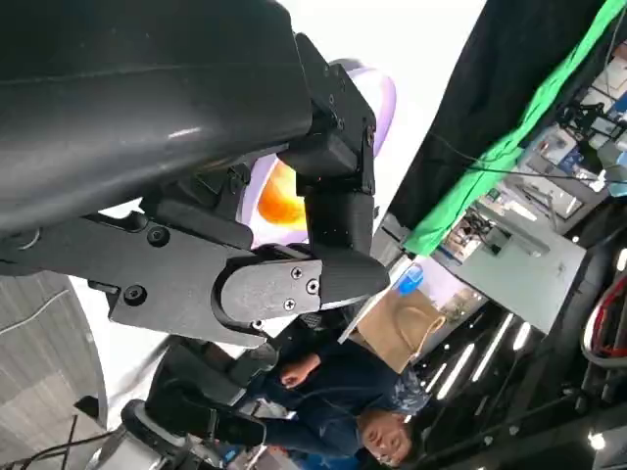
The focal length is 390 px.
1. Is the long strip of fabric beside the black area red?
No, it's green.
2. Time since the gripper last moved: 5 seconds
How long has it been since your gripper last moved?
It has been 5 seconds since my gripper last moved.
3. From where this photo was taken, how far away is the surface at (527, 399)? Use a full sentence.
In this image, the depth of the surface at (527, 399) is roughly 3.82 meters.
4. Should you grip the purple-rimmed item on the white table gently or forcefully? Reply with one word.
Gently
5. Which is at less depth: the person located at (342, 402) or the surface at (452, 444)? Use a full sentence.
The nearer to the camera, of the person located at (342, 402) and the surface at (452, 444), is the person located at (342, 402).
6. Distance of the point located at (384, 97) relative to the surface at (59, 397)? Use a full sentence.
As the crow flies, the surface at (59, 397) to the point located at (384, 97) is 1.80 meters.
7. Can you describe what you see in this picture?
A black robotic gripper is over a white table with a purple-rimmed item that has an orange patch on it, while a person in dark clothing sits nearby in a cluttered workshop-like room.
